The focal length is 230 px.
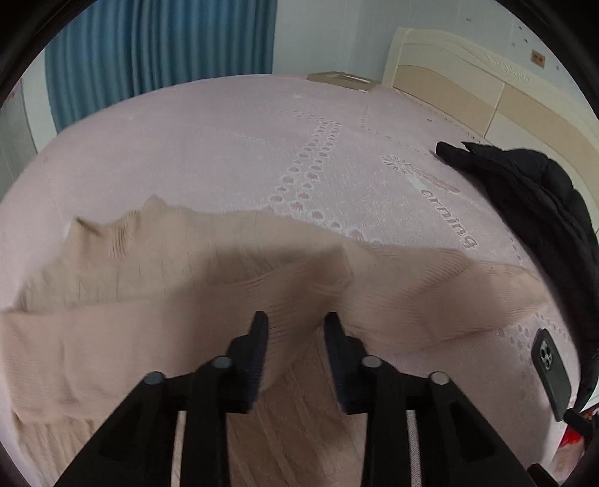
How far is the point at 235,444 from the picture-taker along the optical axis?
120 mm

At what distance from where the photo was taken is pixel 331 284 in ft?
0.667

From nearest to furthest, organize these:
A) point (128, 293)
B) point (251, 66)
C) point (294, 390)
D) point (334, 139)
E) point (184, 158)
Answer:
point (294, 390) < point (128, 293) < point (184, 158) < point (334, 139) < point (251, 66)

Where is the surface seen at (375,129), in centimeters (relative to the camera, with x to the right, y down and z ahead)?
(21.0, -34.3, 50.8)

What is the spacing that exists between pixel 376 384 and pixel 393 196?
315 millimetres

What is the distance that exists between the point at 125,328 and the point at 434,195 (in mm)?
473

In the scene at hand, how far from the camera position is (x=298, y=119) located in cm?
48.9

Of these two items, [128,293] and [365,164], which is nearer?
[128,293]

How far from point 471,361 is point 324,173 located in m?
0.321

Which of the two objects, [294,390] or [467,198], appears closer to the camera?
[294,390]

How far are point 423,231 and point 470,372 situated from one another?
193mm

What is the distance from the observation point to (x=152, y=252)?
8.29 inches

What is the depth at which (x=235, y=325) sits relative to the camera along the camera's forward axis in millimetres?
178

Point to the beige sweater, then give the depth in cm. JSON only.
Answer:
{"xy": [157, 284], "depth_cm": 19.1}

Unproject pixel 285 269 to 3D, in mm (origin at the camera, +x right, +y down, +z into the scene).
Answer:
(-8, 8, 207)

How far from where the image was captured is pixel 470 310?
20.3 centimetres

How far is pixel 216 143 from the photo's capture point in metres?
0.382

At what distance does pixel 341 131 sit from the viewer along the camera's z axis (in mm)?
461
